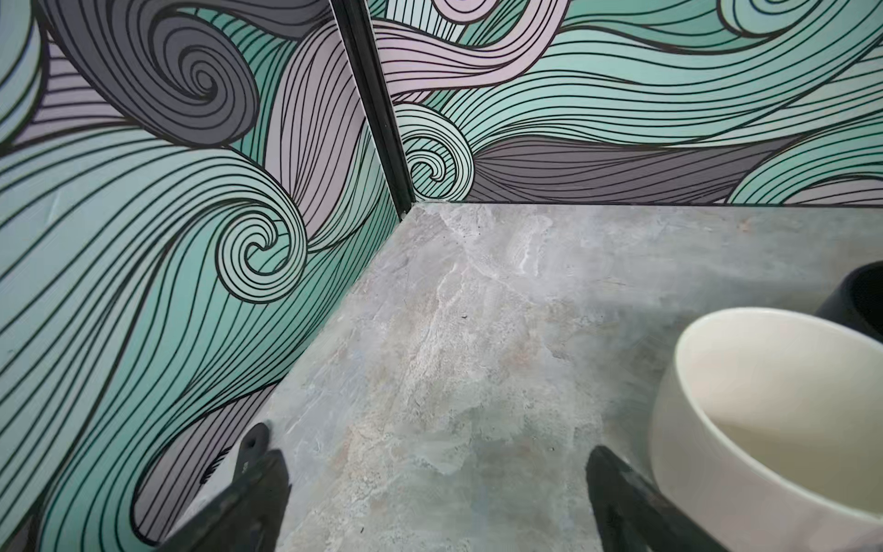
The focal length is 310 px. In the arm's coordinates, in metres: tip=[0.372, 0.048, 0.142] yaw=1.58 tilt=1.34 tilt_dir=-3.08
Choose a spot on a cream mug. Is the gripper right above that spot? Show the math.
Cream mug: at (765, 406)
Going straight down, the gripper lands: below the image
Offset right in the image ~ 0.171 m
Offset up in the image ~ 0.052 m
Image right, in the arm's axes = (cos(yaw), sin(yaw)) = (cos(1.58), sin(1.58)) = (-0.009, 1.000)
Image up, in the arm's axes = (-sin(yaw), cos(yaw)) = (-1.000, -0.009)
Move = offset right * image right + offset up * image up = 0.171 * (-0.009, 1.000) + 0.052 * (-1.000, -0.009) = (-0.054, 0.171) m
Goal = tip + move = (0.372, 0.048) + (-0.054, 0.171) = (0.318, 0.219) m
Length of the move = sqrt((-0.054)**2 + 0.171**2) = 0.179 m
Lined up (within 0.02 m)? 0.179 >= 0.02, so no
